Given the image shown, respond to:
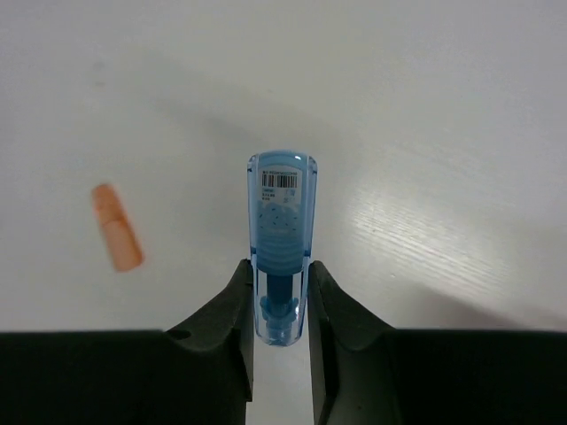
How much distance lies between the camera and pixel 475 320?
31.6cm

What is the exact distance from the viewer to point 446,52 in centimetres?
30.6

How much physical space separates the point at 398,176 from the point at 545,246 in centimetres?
14.3

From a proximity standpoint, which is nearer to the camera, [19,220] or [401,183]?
[401,183]

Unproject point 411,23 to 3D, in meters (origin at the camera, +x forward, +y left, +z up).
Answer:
(0.308, -0.108, 0.173)

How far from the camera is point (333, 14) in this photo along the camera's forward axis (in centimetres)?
31.5

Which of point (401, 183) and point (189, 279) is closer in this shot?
point (401, 183)

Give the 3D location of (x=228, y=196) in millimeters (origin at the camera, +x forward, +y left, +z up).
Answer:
(335, 59, 20)

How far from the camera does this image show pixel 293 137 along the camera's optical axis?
1.067 feet

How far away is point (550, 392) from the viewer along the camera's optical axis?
0.100 feet

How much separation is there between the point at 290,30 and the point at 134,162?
19.6 cm

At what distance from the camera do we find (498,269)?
0.311 m

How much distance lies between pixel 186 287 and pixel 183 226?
0.061m

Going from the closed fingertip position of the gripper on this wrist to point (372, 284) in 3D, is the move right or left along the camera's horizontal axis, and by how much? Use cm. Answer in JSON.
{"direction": "right", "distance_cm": 8.0}

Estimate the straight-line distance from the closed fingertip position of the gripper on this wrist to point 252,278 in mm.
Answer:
28

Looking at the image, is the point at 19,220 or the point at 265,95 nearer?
the point at 265,95

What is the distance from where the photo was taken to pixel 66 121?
349mm

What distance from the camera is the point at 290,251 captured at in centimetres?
13.0

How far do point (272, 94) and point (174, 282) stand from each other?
207 millimetres

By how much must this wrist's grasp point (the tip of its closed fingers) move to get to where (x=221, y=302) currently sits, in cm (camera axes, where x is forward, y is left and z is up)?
(-5.0, 1.7, -0.3)

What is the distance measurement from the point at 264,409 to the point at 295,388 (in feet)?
0.128

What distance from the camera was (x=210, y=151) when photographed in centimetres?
33.5

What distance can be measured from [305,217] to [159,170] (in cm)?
25.5

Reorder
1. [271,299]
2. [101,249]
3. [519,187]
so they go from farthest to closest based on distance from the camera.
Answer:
1. [101,249]
2. [519,187]
3. [271,299]

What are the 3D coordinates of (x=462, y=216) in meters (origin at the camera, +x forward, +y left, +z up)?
(0.312, -0.155, 0.000)

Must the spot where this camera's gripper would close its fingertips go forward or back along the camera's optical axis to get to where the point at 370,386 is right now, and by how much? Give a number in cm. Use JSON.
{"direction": "back", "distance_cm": 9.6}

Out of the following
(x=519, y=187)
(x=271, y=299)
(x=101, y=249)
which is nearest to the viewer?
(x=271, y=299)
